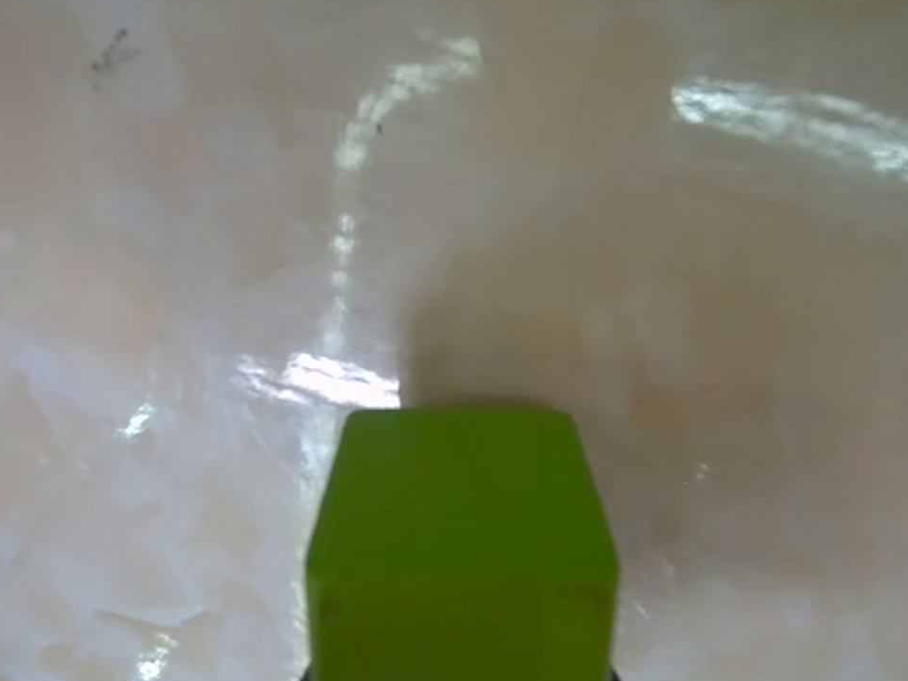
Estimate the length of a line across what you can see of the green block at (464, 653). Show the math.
Actual span ≈ 3.0 cm
Edges: (313, 653), (608, 653)
Apparent span = 608 - 313 = 295 px
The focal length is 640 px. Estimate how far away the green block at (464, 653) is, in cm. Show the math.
Distance from the camera = focal length × actual span / apparent span = 640 × 3.0 / 295 = 6.5 cm
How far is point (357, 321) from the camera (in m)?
0.096
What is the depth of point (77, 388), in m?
0.111
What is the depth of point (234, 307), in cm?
9.9
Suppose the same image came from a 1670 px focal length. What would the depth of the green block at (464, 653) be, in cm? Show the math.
Distance from the camera = focal length × actual span / apparent span = 1670 × 3.0 / 295 = 17.0 cm
